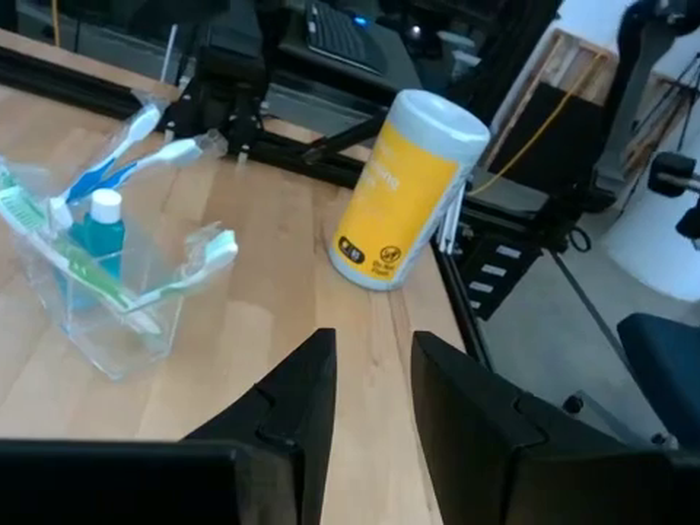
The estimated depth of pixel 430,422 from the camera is 0.09 m.
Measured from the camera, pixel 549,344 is 2.21 m away.
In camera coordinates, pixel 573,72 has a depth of 3.19 m.
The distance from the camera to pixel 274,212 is 0.63 m.
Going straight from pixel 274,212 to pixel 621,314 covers 2.75 m.
